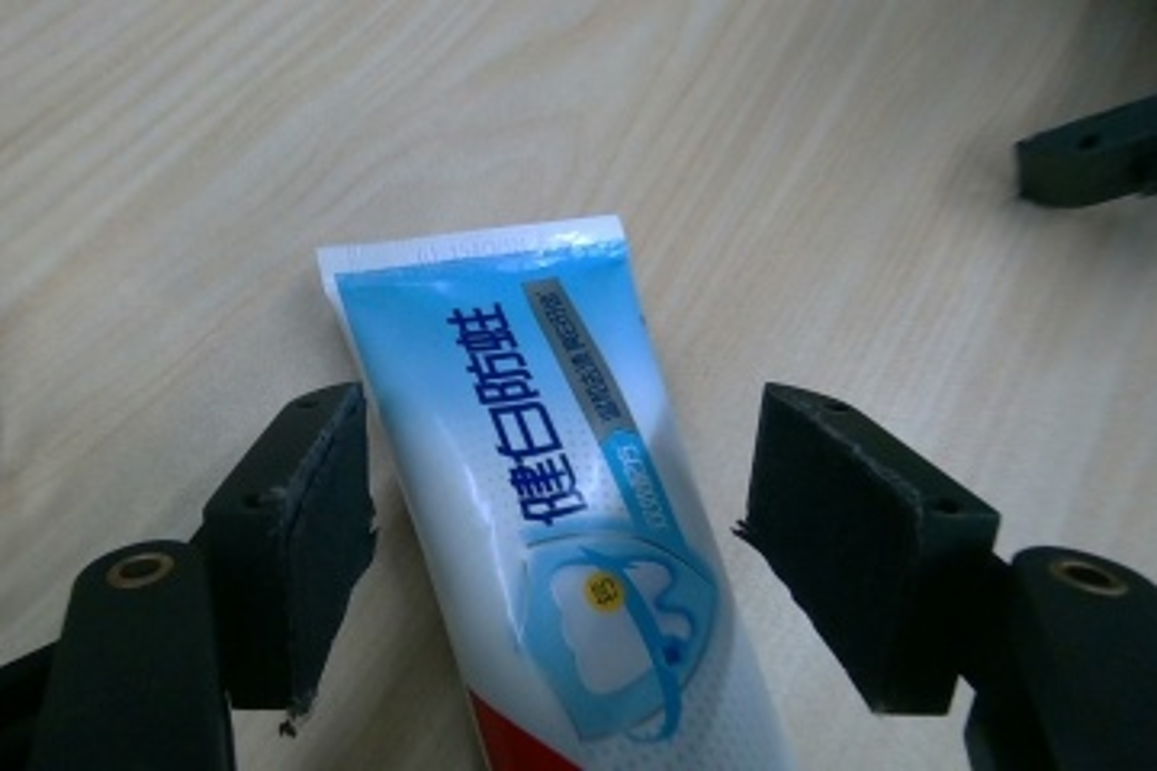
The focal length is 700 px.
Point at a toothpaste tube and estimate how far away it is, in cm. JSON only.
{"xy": [490, 313], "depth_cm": 11.9}
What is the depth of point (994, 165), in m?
0.166
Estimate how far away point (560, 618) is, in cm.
9.3
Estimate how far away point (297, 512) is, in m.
0.069
